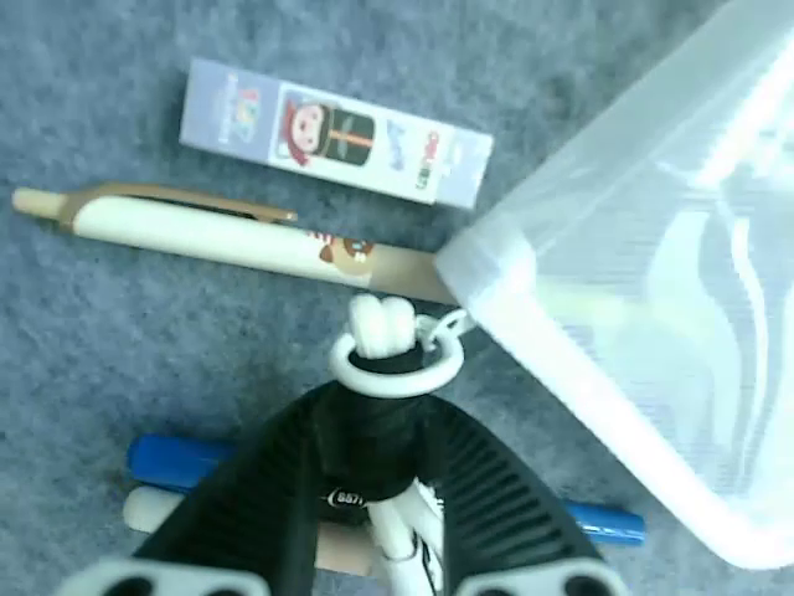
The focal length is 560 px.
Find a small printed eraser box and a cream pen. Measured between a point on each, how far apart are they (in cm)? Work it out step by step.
Small printed eraser box: pixel (334, 132), depth ~ 11.0 cm
Cream pen: pixel (222, 231), depth ~ 12.4 cm
Offset across the image ~ 3.2 cm
Depth offset = 12.4 - 11.0 = 1.4 cm
Straight-line distance = sqrt(offset across the image**2 + depth offset**2) = sqrt(3.2**2 + 1.4**2) = 3.5 cm
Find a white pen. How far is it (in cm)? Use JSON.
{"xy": [153, 507], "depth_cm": 14.3}
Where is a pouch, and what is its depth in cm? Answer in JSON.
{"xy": [645, 298], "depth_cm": 14.3}
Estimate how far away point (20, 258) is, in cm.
13.0
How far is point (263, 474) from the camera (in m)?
0.10
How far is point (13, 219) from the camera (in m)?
0.13
